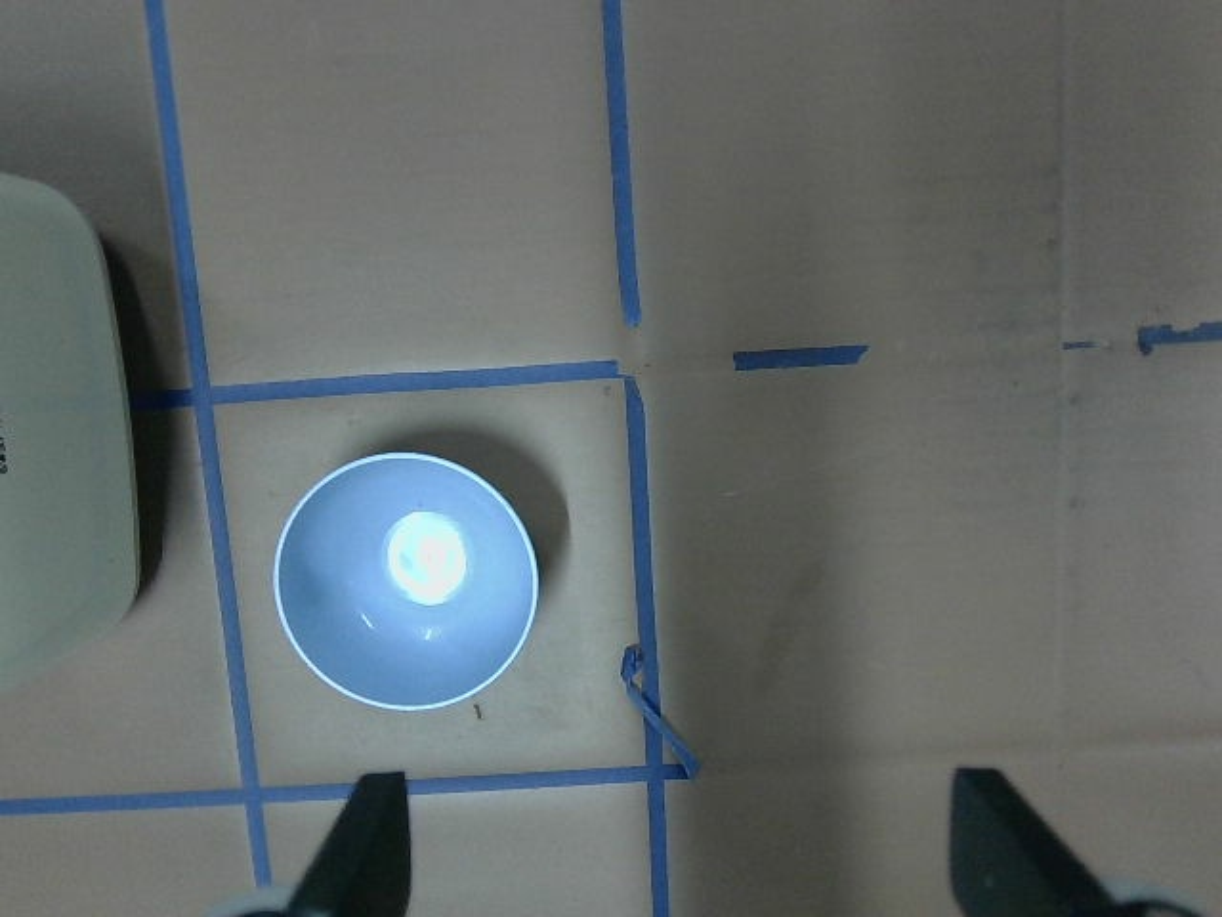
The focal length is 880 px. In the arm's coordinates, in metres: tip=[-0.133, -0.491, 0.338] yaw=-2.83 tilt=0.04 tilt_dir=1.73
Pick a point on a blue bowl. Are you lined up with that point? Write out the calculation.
Blue bowl: pixel (405, 581)
Spot straight below the gripper: (641, 478)
Offset right in the image: about -0.136 m
Offset up in the image: about -0.058 m
Image right, in the arm's axes = (cos(yaw), sin(yaw)) = (cos(-2.83), sin(-2.83)) = (-0.952, -0.307)
Image up, in the arm's axes = (-sin(yaw), cos(yaw)) = (0.307, -0.952)
Move = offset right * image right + offset up * image up = -0.136 * (-0.952, -0.307) + (-0.058) * (0.307, -0.952) = (0.112, 0.097) m
Target = tip + move = (-0.133, -0.491) + (0.112, 0.097) = (-0.021, -0.394) m
Length of the move = sqrt(0.112^2 + 0.097^2) = 0.148 m
Lined up (within 0.02 m)? 0.148 >= 0.02, so no
